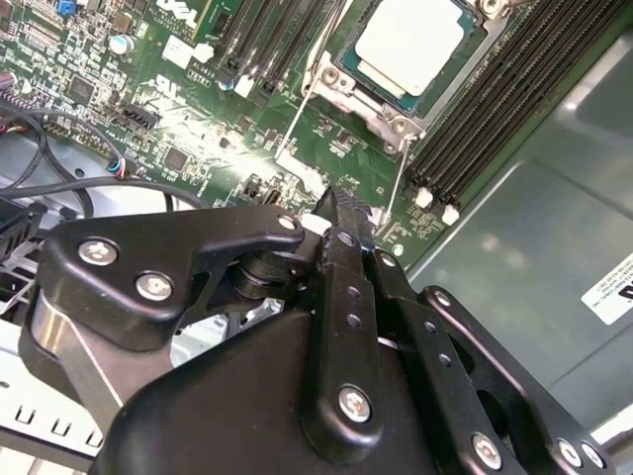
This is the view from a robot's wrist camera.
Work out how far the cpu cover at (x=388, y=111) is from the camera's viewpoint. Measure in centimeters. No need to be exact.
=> around 21 centimeters
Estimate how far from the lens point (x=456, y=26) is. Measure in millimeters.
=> around 190 millimeters
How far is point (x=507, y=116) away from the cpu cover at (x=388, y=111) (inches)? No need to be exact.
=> around 3 inches
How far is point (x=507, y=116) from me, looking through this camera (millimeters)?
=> around 216 millimeters
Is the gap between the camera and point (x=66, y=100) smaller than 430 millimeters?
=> yes
